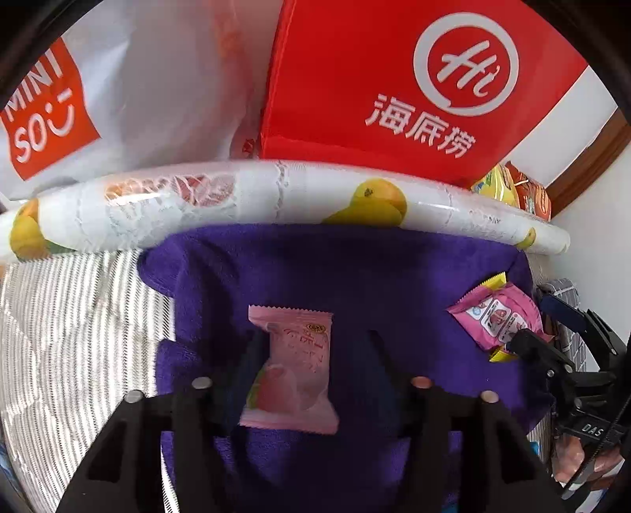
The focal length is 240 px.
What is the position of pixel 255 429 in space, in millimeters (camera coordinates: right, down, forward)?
(-32, 90, 116)

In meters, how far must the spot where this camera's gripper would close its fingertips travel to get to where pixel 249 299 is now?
0.043

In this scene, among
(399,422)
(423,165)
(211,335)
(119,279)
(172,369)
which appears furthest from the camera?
(423,165)

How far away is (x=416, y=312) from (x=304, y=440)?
0.123 meters

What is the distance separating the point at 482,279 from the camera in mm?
203

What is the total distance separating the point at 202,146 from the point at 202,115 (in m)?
0.024

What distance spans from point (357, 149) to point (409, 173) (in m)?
0.055

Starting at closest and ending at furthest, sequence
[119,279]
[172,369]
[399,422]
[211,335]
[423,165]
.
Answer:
[399,422] < [172,369] < [211,335] < [119,279] < [423,165]

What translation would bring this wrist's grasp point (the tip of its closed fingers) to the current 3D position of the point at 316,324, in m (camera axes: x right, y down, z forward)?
(0.003, -0.006, 0.004)

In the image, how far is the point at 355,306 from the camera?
162 millimetres

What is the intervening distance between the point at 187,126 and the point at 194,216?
59 millimetres

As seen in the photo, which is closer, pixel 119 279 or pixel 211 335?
pixel 211 335

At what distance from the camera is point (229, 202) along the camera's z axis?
0.115m

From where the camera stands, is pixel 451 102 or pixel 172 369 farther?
pixel 451 102

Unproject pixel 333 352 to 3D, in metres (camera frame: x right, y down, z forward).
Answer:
(0.014, 0.050, 0.147)

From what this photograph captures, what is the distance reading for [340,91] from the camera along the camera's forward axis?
0.378ft

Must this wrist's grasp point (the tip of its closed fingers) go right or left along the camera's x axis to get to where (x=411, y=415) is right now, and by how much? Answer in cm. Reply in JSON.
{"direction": "right", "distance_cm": 3.3}

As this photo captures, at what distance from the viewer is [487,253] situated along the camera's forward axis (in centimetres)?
19.7

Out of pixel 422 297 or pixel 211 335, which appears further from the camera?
pixel 422 297

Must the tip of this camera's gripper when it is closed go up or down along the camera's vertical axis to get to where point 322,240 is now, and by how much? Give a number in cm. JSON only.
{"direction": "up", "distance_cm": 5.5}

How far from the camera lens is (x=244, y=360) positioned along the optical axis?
9.1 cm

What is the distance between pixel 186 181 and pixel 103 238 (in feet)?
0.218

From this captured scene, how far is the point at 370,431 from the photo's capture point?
0.132 meters

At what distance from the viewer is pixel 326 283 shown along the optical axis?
160 mm

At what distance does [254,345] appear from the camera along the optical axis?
0.102 m

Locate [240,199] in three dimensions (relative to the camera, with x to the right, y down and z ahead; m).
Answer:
(-0.036, -0.038, 0.116)

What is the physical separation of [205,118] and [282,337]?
0.141 metres
